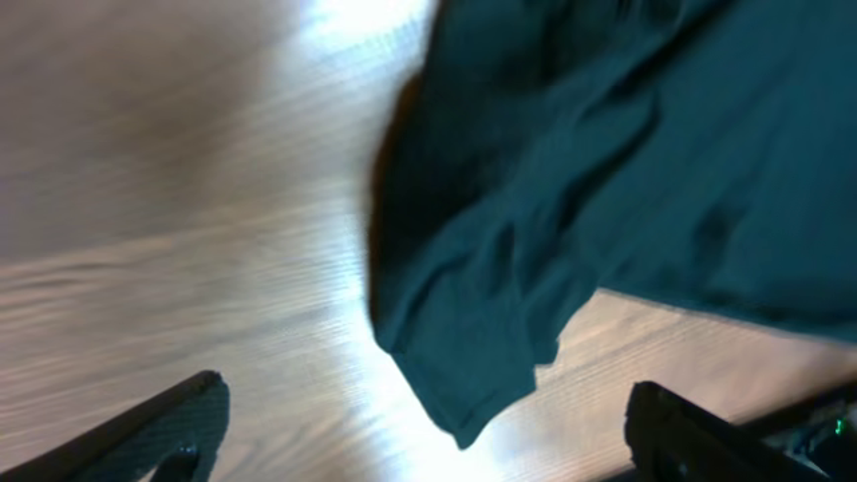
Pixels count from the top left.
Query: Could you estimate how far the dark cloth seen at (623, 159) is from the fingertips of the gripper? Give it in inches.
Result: 8.8 inches
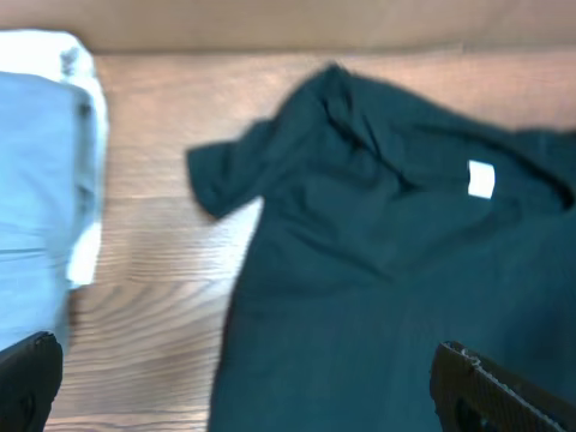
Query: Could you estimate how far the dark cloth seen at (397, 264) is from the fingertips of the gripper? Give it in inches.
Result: 14.3 inches
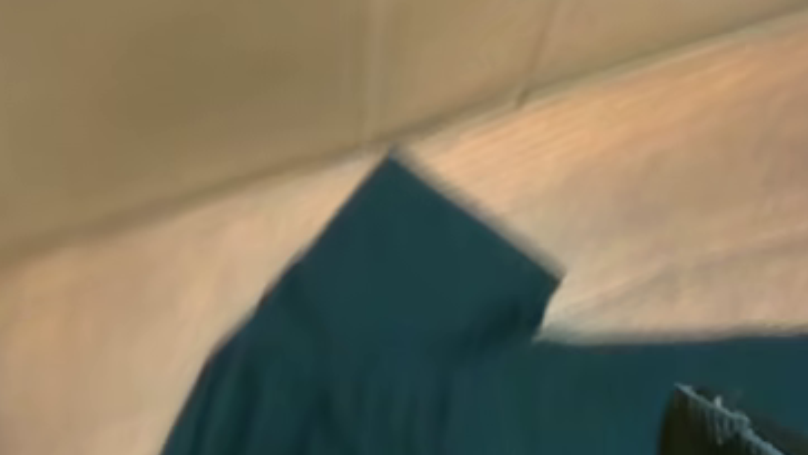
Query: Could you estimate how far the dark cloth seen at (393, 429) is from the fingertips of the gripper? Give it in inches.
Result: 14.9 inches
